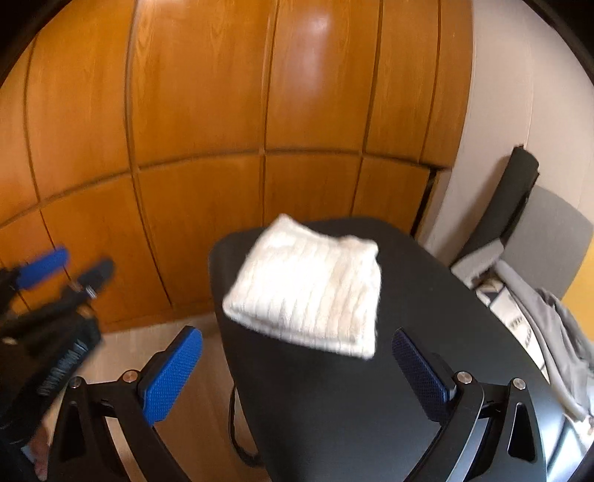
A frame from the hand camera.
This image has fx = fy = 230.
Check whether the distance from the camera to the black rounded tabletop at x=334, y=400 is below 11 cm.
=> no
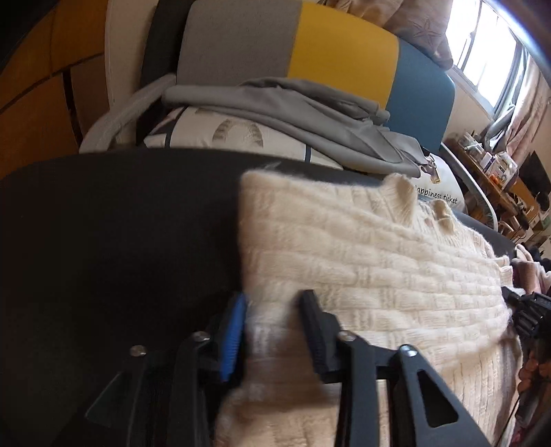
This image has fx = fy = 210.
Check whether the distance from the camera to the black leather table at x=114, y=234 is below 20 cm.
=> yes
